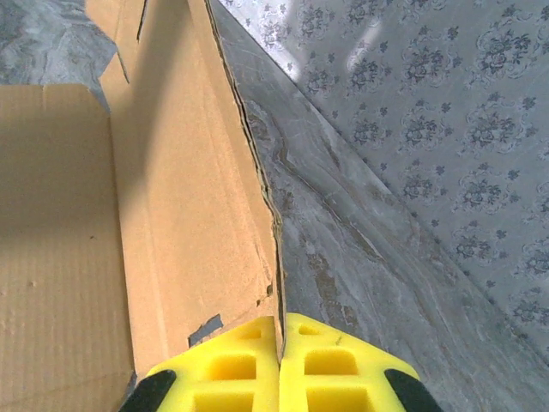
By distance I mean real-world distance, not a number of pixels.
point-to-point distance the spot at column 459, row 136–the spot at column 359, row 230 = 7 inches
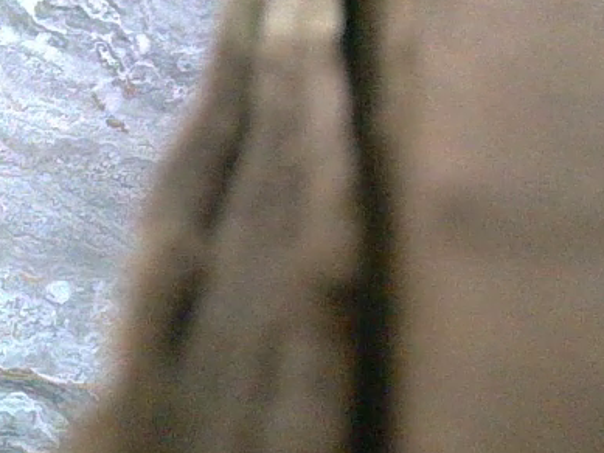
point-to-point distance the spot at column 27, row 393–the spot at column 98, row 22 = 7 inches
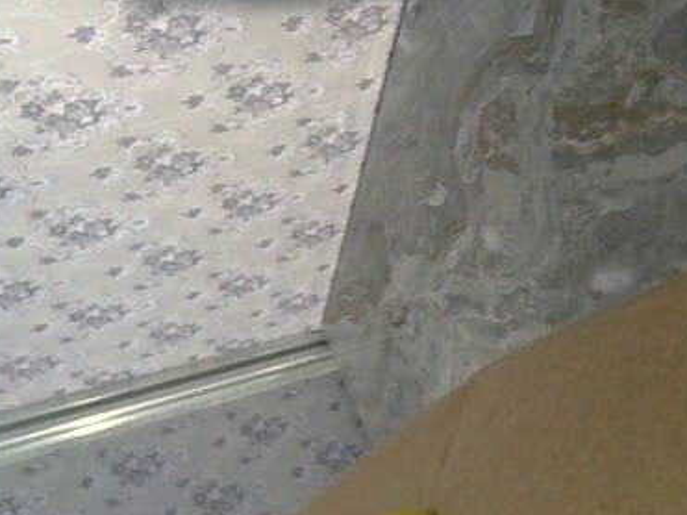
point-to-point distance the spot at column 374, row 156–the spot at column 130, row 219 = 8 inches
